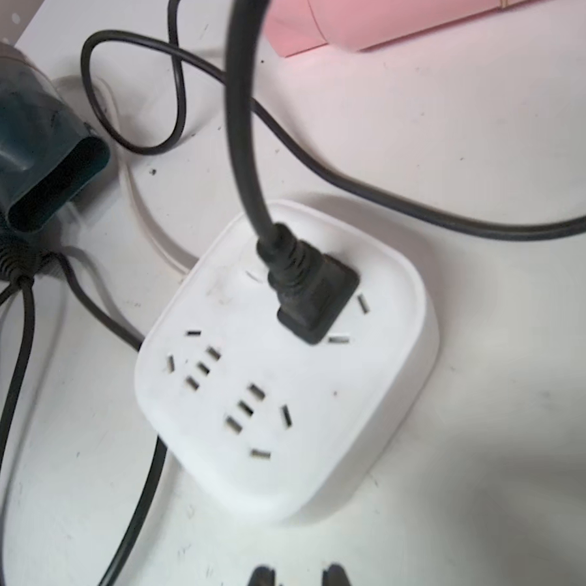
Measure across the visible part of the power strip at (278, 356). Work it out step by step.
Real size ≈ 9.9 cm
Endpoints: (180, 288), (392, 435)
Size in pixels = √((392 − 180)² + (435 − 288)²) = 258 px
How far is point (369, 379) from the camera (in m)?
0.132
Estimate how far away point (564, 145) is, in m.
0.163
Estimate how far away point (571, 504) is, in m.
0.125
